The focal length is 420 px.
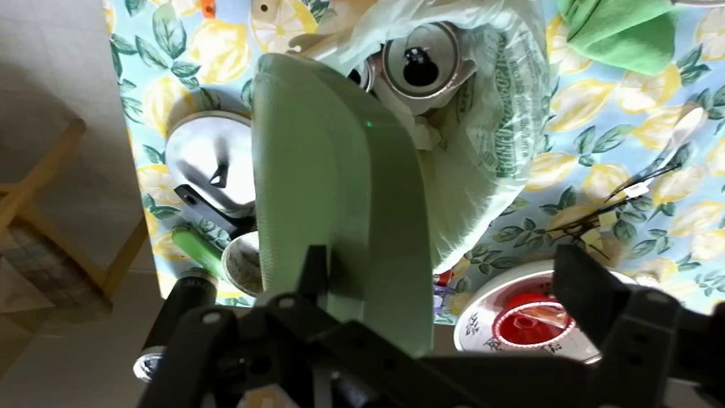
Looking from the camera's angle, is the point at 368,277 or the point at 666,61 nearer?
the point at 368,277

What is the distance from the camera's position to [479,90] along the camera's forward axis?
1.294 feet

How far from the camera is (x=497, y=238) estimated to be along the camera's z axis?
695 millimetres

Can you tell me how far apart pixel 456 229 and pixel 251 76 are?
311 mm

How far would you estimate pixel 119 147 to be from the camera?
1.482 metres

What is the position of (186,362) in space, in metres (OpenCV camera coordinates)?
(-0.038, 0.034, 0.091)

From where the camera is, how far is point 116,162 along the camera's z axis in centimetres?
152.3

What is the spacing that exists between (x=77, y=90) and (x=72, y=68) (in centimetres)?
7.2

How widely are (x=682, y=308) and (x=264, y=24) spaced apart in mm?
480

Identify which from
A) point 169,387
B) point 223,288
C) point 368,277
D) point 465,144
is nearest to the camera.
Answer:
point 169,387

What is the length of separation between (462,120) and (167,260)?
0.550 meters

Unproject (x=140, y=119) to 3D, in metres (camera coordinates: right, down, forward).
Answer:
(-0.291, -0.111, 0.557)

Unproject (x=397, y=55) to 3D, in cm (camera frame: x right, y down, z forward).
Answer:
(2.5, -10.6, 30.1)

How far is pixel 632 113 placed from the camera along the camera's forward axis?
54.8 centimetres

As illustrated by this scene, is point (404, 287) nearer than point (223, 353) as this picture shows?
No

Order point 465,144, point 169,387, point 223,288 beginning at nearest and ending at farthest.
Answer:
point 169,387 → point 465,144 → point 223,288

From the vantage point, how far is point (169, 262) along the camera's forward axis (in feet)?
2.390

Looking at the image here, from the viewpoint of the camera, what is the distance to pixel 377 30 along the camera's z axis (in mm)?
262

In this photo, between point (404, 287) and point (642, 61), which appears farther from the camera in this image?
point (642, 61)

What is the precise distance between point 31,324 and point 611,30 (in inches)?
62.23

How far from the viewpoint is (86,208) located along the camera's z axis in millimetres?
1663

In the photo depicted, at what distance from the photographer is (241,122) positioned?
0.533 m

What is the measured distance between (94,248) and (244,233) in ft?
4.981
